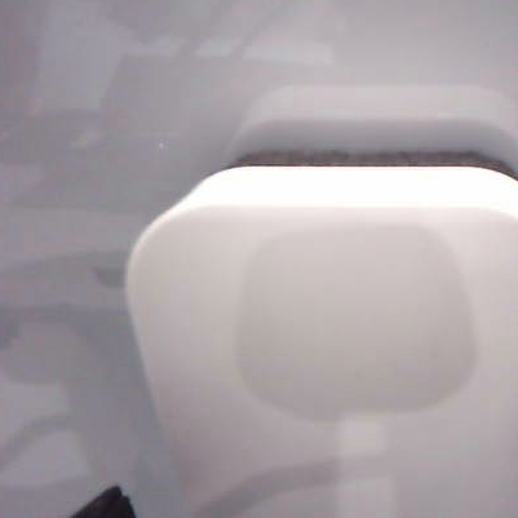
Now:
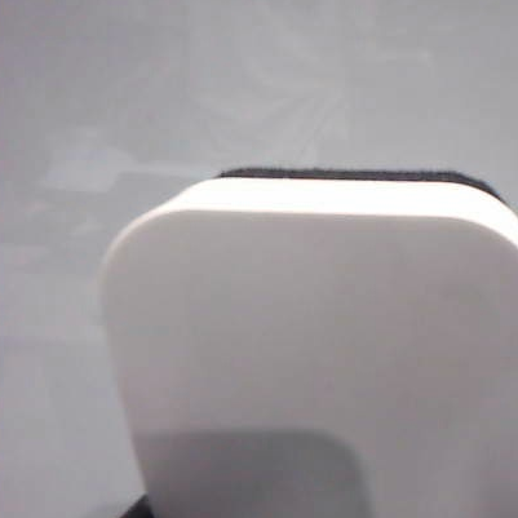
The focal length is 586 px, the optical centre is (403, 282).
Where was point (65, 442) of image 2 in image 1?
out of view
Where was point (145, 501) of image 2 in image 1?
on the gripper
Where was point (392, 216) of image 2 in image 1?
moved
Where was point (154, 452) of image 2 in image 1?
moved
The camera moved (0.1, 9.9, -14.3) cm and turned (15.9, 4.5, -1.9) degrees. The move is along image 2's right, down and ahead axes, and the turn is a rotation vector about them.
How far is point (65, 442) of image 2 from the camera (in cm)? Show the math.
Match in image 1: out of view, so can't triangulate
Depth by eye ≈ 27.2 cm
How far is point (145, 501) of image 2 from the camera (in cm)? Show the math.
Match in image 1: it moves with the camera, so can't triangulate
Depth by eye ≈ 9.2 cm
